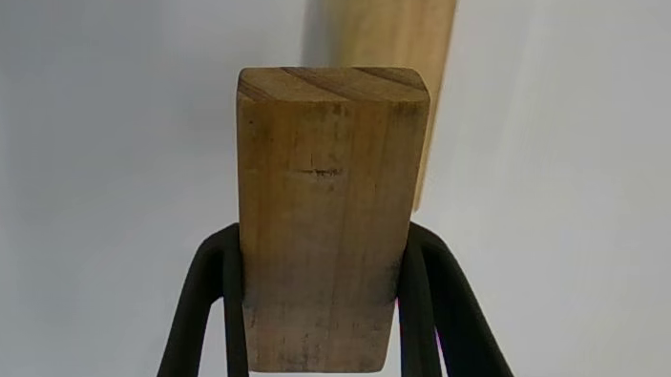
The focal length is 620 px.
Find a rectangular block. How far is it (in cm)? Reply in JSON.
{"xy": [323, 210], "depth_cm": 11.6}
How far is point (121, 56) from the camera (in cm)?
21.4
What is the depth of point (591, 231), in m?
0.264
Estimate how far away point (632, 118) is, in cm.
24.7
